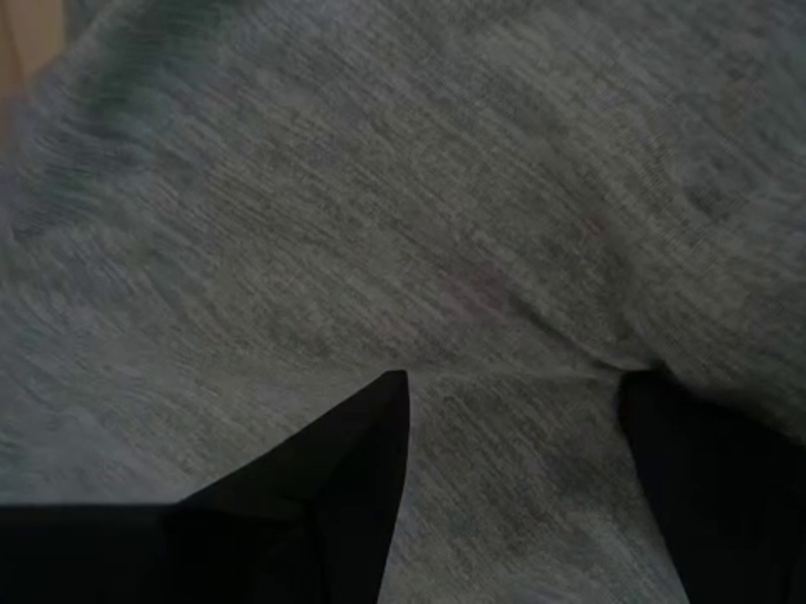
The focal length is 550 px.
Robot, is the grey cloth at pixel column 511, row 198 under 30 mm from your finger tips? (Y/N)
N
